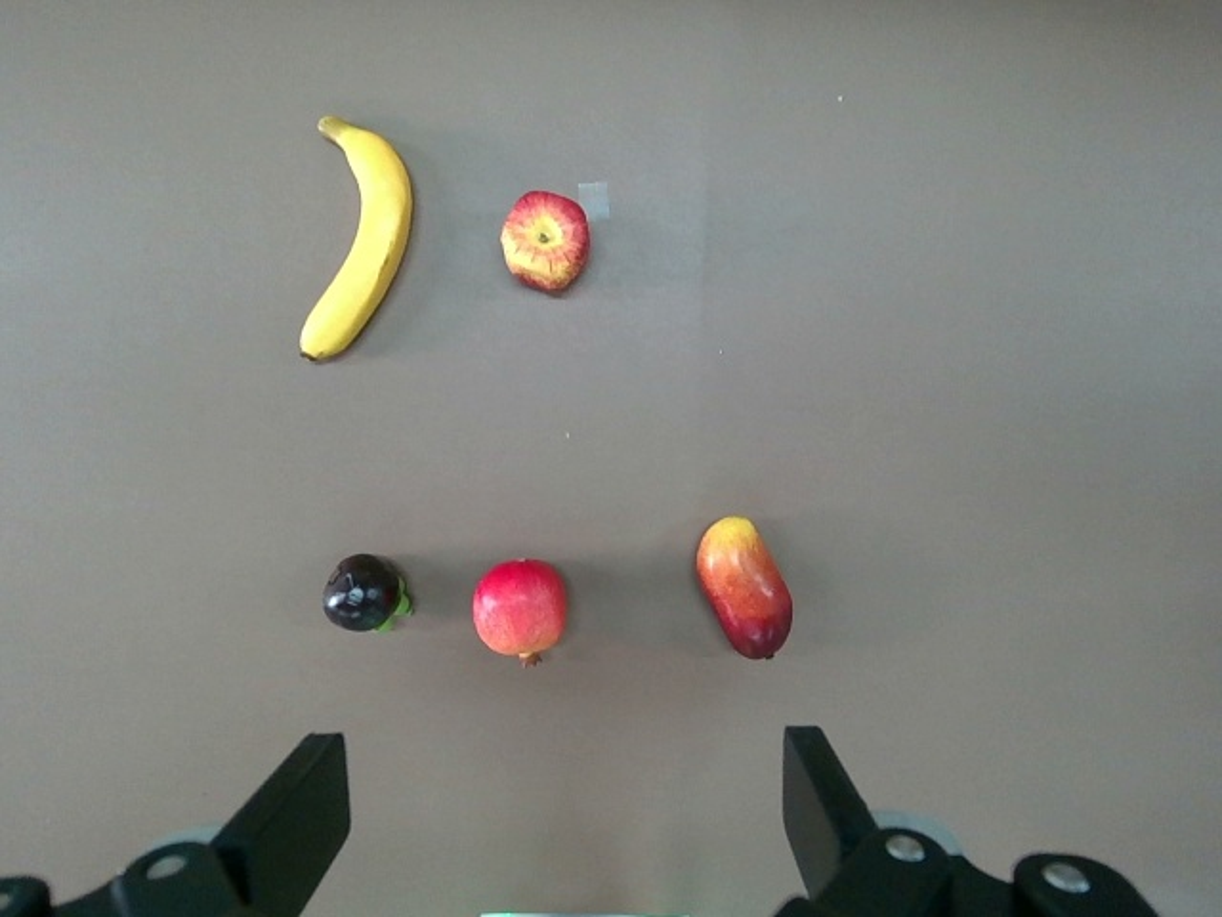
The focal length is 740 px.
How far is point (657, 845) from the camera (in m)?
0.684
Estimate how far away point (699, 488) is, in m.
0.635
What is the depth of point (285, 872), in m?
0.124
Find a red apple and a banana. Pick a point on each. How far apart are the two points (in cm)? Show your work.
Red apple: pixel (545, 234), depth: about 55.5 cm
Banana: pixel (358, 287), depth: about 58.1 cm
Offset across the image: about 15.4 cm
Depth offset = 58.1 - 55.5 = 2.6 cm
Distance = sqrt(offset across the image^2 + depth offset^2) = sqrt(15.4^2 + 2.6^2) = 15.6 cm
